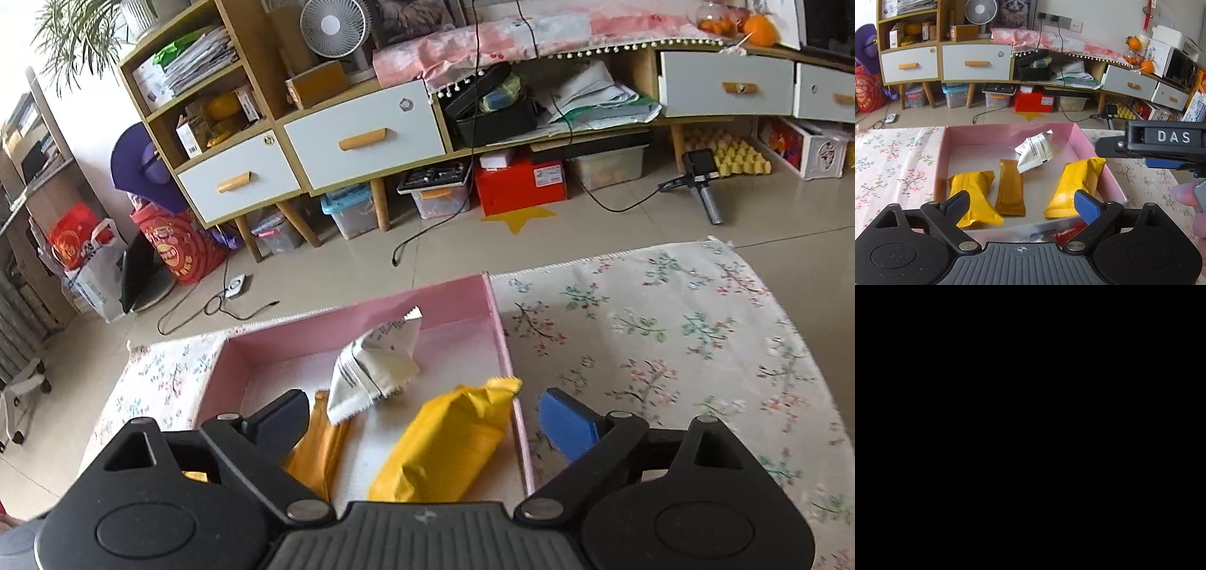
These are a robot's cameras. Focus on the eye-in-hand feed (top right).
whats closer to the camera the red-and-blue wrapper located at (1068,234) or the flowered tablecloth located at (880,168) The red-and-blue wrapper.
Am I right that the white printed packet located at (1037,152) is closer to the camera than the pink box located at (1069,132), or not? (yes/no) Yes.
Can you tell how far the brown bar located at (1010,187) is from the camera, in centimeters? Approx. 25.7 cm.
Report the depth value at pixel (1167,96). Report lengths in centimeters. Approx. 110.8 cm.
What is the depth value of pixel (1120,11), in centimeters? Approx. 96.8 cm.
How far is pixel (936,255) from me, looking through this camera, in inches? Approx. 1.9 in.
